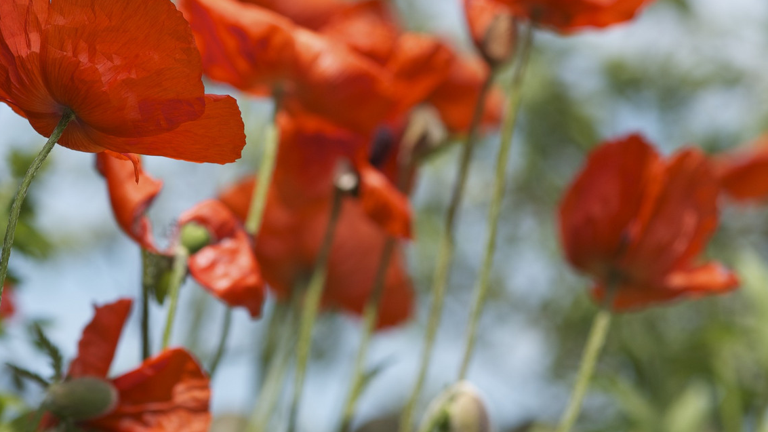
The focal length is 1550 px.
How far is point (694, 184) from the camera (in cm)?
75.8
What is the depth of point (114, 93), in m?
0.465
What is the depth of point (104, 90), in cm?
46.5
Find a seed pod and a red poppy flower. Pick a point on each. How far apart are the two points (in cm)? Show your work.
Seed pod: pixel (81, 398), depth ≈ 53.1 cm
Red poppy flower: pixel (100, 66), depth ≈ 46.5 cm
Offset in the image plane ≈ 11.3 cm
Depth offset = 53.1 − 46.5 = 6.6 cm
Straight-line distance = √(offset in the image plane² + depth offset²) = √(11.3² + 6.6²) = 13.1 cm
